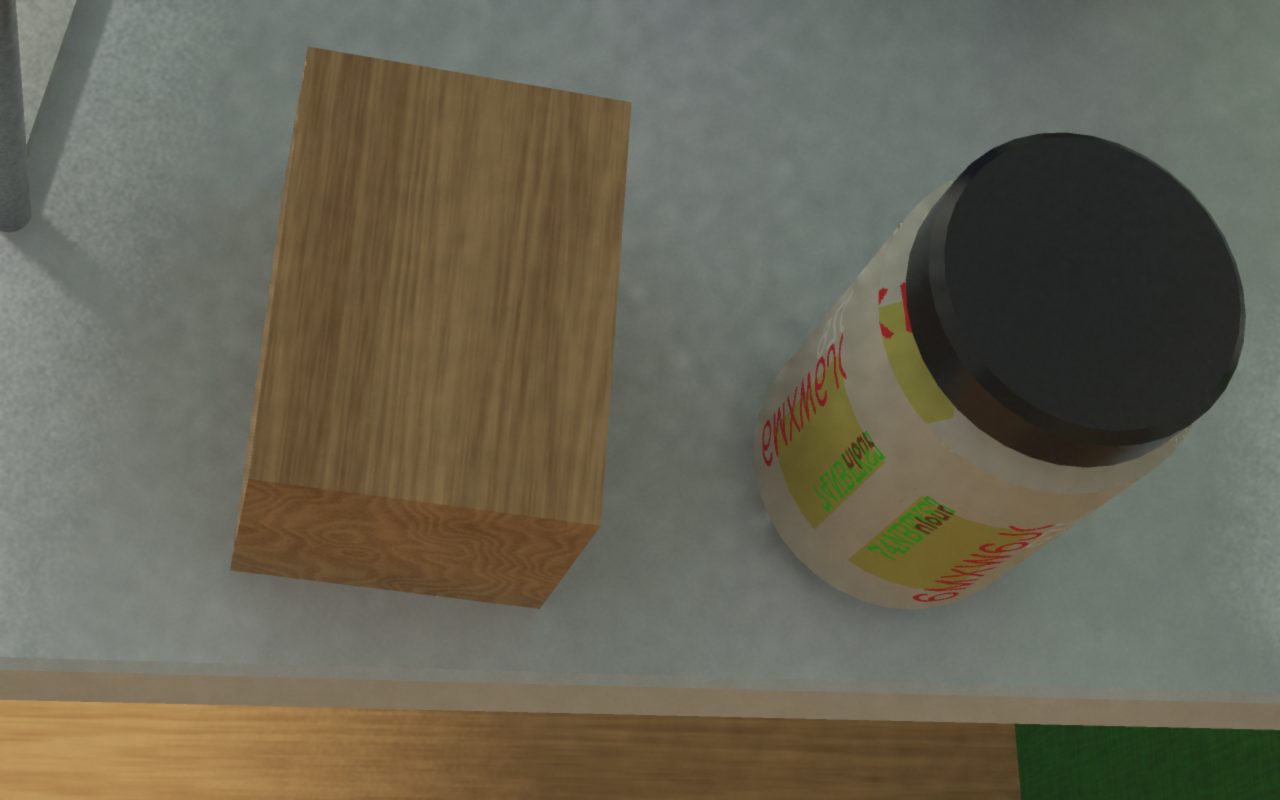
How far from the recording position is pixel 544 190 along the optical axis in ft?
1.283

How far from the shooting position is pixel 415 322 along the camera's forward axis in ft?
1.234

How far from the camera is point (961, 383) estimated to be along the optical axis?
351 mm

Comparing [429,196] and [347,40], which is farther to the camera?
[347,40]

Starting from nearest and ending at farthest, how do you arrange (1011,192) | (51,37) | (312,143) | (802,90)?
1. (1011,192)
2. (312,143)
3. (51,37)
4. (802,90)

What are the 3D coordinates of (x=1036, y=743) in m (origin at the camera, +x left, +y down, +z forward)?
(-0.255, 0.221, 1.373)

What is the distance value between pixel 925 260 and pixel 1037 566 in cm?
11.9

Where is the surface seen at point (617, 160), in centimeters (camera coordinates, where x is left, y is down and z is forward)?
(0.4, -4.5, 39.7)

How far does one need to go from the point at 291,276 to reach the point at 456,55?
105 mm

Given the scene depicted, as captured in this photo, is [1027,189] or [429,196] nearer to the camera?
[1027,189]

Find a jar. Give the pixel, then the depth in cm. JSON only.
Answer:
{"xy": [999, 371], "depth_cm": 34.6}

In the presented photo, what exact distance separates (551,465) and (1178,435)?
0.110 meters

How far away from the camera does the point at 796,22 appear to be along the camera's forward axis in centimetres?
48.5

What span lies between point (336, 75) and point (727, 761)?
3.325ft

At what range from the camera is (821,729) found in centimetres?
137.6

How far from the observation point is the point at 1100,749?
4.206ft

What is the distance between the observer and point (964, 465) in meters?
0.364

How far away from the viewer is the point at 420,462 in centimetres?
36.7
